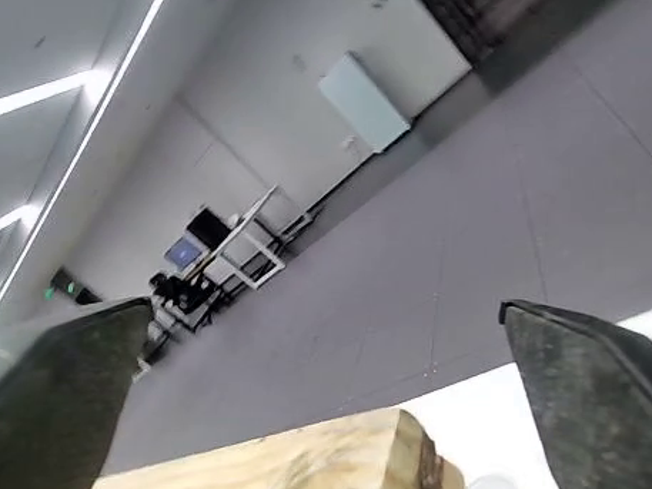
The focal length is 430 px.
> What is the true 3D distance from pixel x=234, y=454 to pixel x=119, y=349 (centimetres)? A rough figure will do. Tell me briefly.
Just about 28 cm.
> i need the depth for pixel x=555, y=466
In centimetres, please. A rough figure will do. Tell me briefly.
Roughly 8 cm.
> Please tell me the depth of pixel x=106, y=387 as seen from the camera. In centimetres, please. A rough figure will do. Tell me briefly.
8 cm from the camera.
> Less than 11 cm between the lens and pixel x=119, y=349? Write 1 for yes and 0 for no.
1
